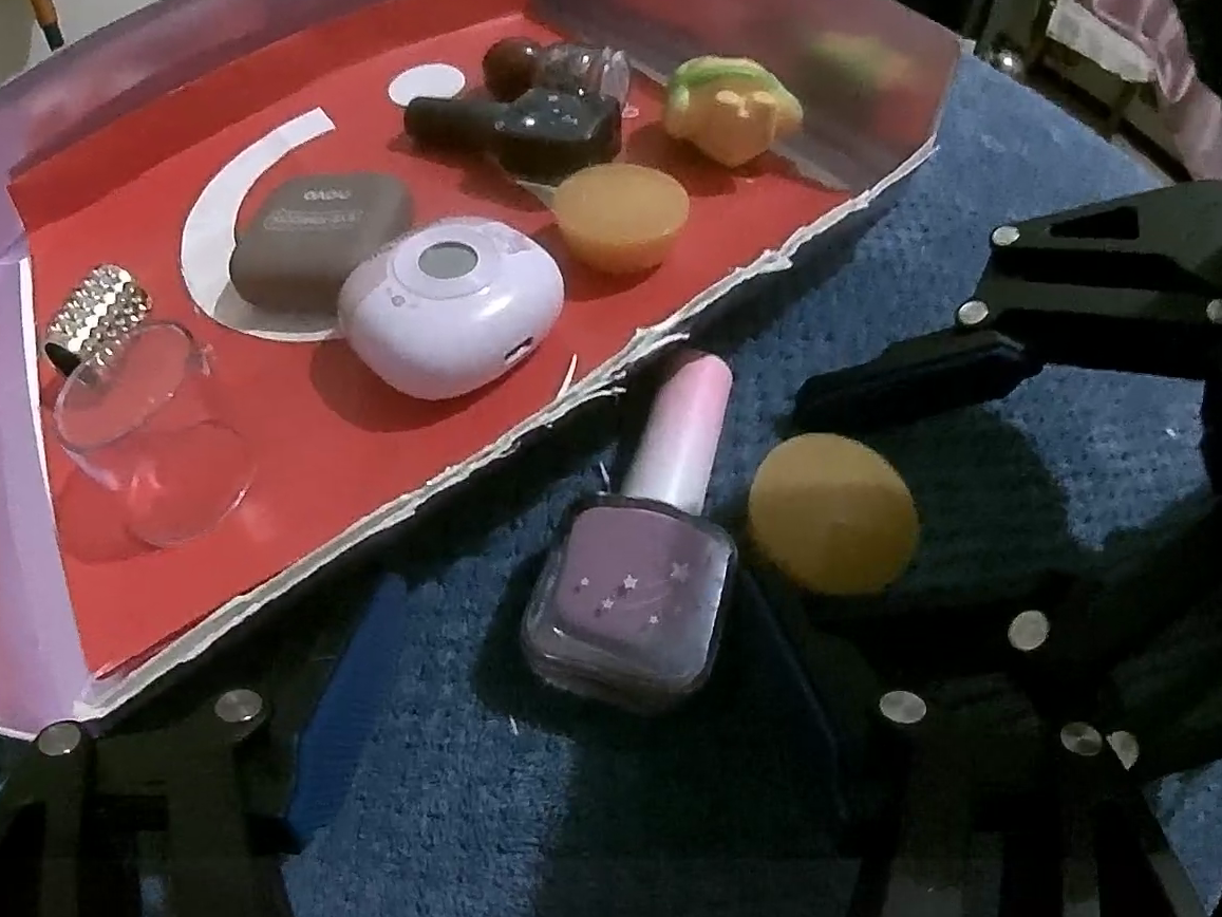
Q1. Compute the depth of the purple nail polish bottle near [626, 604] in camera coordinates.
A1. It's 11.0 centimeters away.

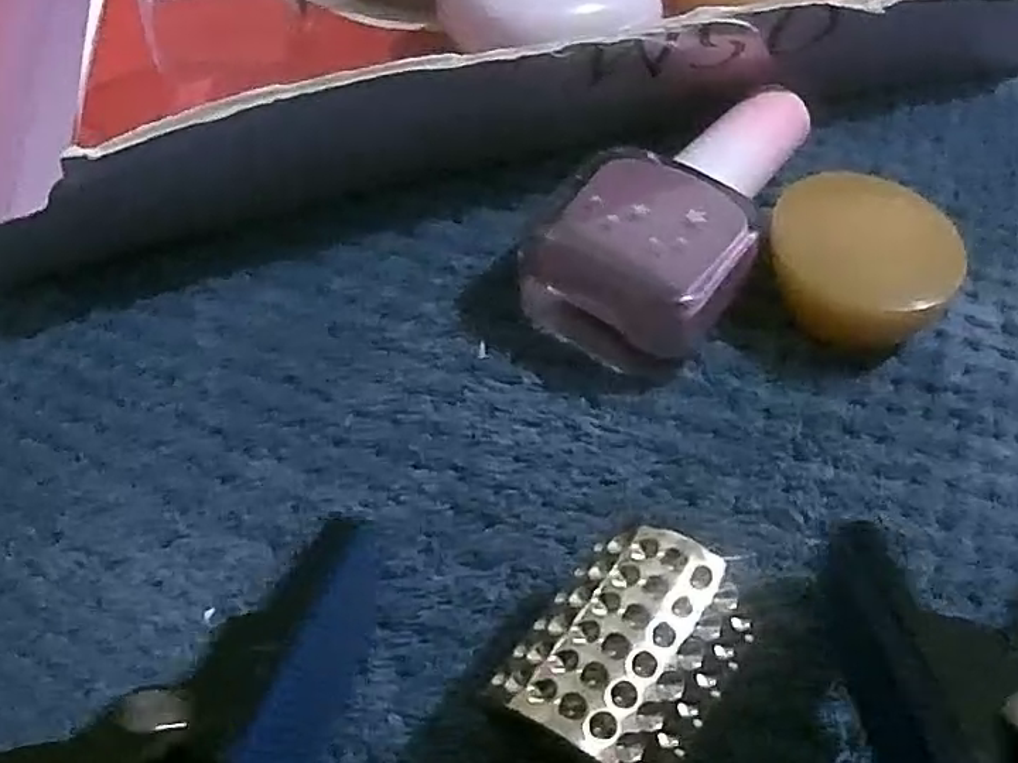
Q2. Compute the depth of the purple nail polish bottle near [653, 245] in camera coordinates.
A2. It's 14.5 centimeters away.

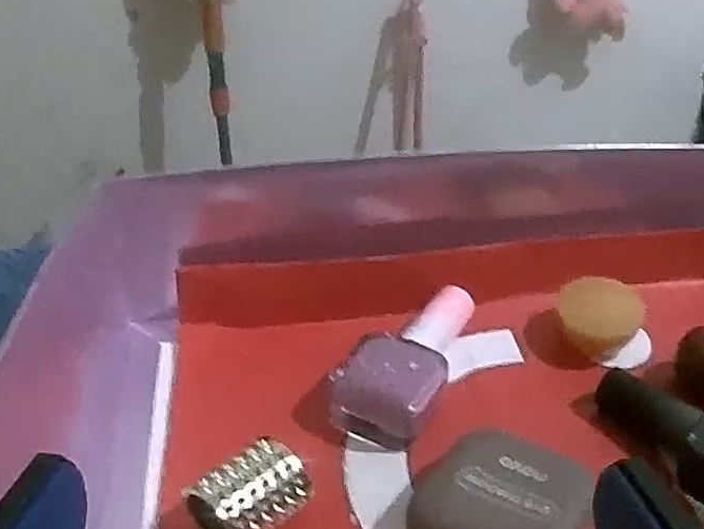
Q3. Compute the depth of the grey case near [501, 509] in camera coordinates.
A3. It's 16.7 centimeters away.

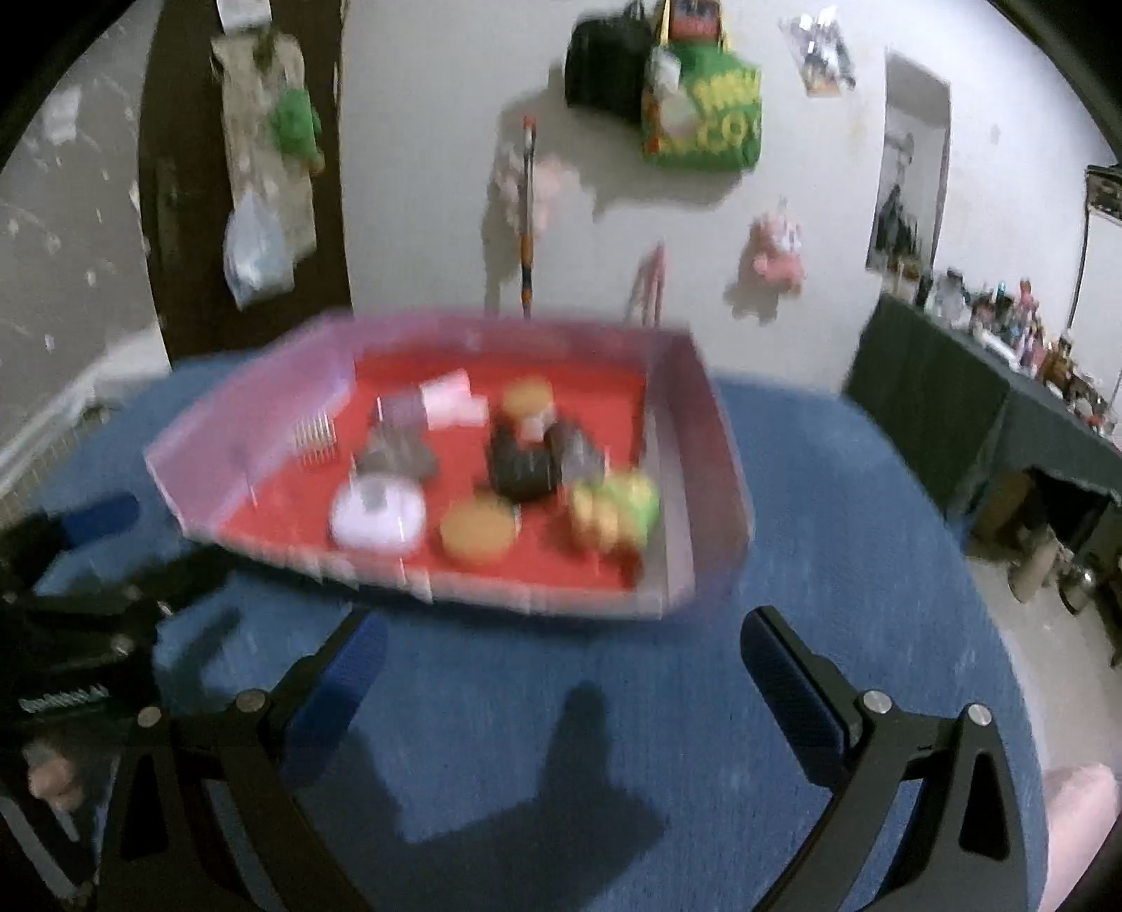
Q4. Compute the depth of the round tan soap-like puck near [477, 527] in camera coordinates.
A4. It's 20.8 centimeters away.

